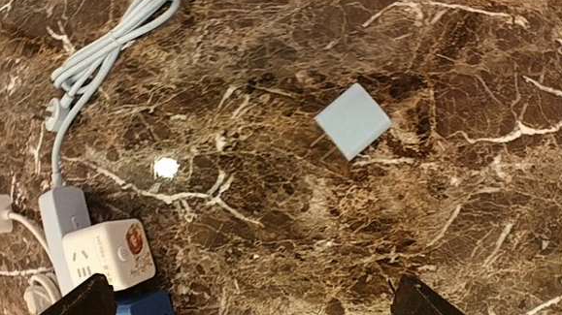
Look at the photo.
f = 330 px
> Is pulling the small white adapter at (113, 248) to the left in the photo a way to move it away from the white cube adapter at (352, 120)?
yes
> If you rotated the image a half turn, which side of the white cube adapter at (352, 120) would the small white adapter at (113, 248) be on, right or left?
right
